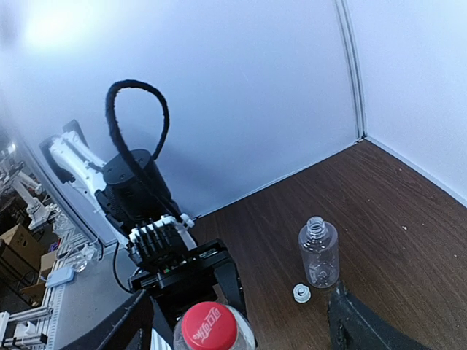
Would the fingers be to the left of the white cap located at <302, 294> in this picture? Yes
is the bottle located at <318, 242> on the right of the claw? Yes
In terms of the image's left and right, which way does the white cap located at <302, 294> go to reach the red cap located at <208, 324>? left
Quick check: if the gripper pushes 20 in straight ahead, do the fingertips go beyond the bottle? Yes
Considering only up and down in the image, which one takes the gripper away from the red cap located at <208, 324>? up
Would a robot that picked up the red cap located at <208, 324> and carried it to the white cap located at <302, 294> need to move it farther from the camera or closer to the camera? farther
